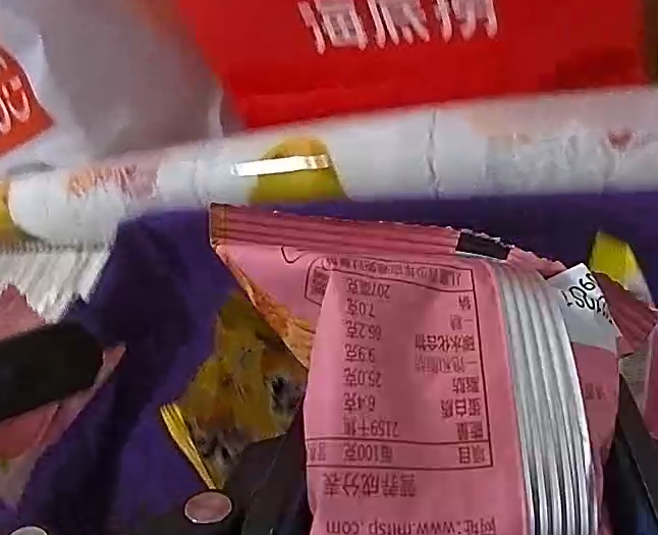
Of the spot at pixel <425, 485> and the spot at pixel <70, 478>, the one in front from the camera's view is the spot at pixel <425, 485>.
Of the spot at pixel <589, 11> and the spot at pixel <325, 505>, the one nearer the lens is the spot at pixel <325, 505>.
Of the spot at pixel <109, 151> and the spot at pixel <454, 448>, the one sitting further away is the spot at pixel <109, 151>.
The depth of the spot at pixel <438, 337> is 8.4 cm.
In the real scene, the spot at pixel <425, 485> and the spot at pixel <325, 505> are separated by 1.4 cm, point to point.
